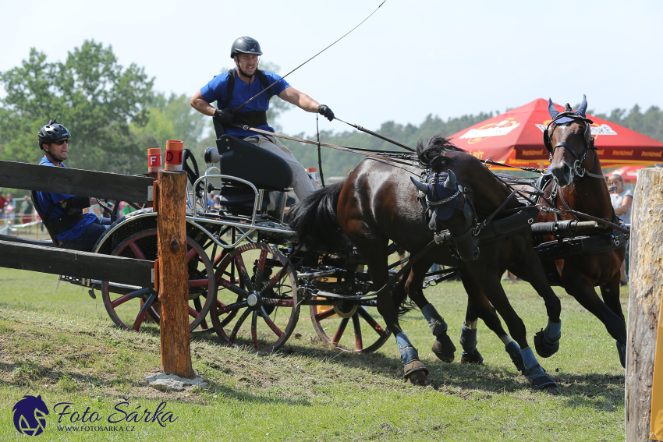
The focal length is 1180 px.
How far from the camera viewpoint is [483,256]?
9.06 m

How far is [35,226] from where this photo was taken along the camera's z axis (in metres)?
56.0

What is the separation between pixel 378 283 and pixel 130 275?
2.97 metres

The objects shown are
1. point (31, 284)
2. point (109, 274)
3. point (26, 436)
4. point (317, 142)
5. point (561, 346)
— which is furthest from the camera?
point (31, 284)

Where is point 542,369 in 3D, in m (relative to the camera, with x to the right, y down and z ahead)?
(1.63, 1.15, 9.13)

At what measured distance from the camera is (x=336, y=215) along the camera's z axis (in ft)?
37.1

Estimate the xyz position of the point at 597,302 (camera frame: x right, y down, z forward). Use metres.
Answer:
(2.06, 0.63, 9.17)

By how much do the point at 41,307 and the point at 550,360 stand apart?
670 cm

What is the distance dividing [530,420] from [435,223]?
62.3 inches

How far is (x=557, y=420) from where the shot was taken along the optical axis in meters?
7.61

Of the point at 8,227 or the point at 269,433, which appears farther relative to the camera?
the point at 8,227

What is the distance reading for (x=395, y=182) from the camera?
1002 cm

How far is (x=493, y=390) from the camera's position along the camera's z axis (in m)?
9.24

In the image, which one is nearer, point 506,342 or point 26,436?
point 26,436

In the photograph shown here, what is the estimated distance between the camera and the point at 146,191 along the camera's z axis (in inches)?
337

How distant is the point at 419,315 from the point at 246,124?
6306 millimetres

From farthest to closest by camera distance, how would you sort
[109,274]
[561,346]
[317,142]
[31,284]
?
[31,284] → [561,346] → [317,142] → [109,274]

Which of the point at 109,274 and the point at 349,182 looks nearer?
the point at 109,274

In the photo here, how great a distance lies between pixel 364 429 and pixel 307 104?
5.18 meters

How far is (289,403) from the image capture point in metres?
8.10

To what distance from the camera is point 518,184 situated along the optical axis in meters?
10.2

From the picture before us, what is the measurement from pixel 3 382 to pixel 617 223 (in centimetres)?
478

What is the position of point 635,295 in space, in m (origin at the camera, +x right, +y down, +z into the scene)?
(1.34, 0.33, 5.22)
